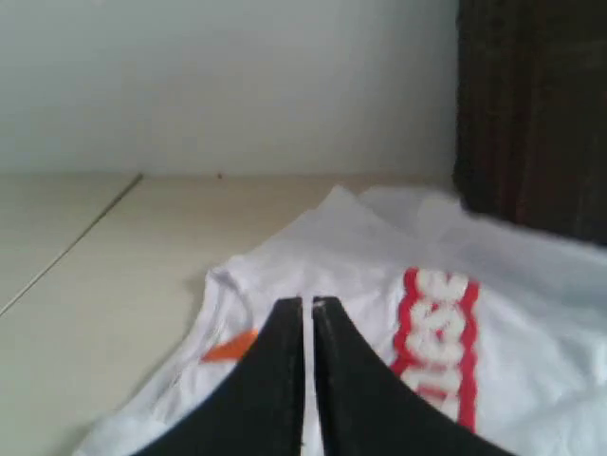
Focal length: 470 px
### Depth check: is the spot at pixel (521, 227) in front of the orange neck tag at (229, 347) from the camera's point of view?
no

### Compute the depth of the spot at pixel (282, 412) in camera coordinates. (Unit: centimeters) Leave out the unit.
6.9

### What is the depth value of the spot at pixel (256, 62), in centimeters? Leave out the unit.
59.6

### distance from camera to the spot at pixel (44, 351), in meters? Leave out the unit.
0.392

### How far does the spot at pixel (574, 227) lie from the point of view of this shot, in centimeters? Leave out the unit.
41.9

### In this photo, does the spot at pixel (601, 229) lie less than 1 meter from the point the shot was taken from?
yes

